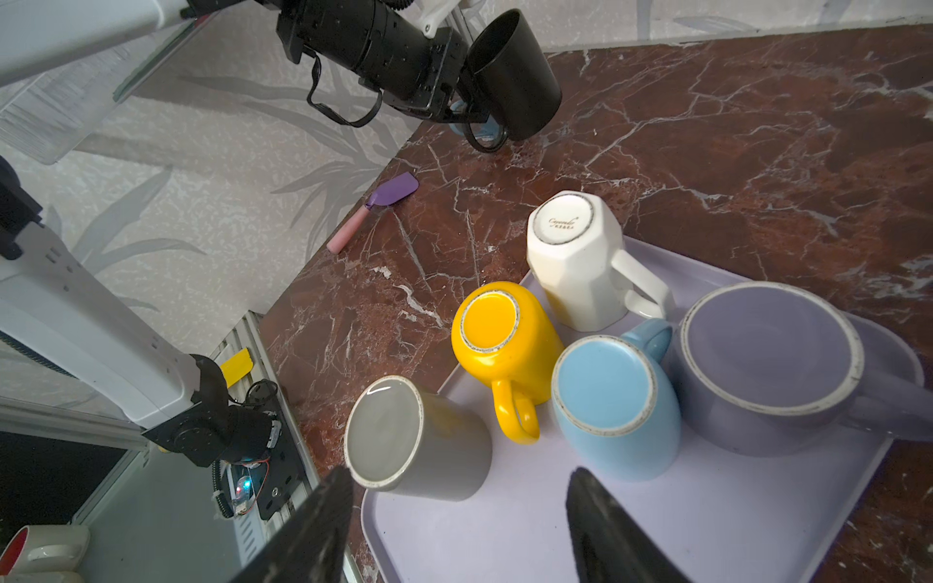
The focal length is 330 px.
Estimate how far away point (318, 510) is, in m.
0.075
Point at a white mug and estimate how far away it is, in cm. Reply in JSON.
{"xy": [584, 268], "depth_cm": 24.9}
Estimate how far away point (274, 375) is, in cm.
54.7
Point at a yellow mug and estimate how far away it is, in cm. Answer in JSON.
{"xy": [507, 343], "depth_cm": 24.4}
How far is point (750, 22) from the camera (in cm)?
41.0
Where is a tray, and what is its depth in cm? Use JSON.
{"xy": [743, 519], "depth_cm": 21.2}
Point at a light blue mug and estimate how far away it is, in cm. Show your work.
Pixel: (617, 411)
Opposite edges: (553, 408), (675, 397)
Apparent size = sqrt((675 - 553)^2 + (408 - 397)^2) = 122 px
Real size: about 7.0 cm
Distance from the camera = focal length * real size / apparent size = 330 * 7.0 / 122 = 18.9 cm
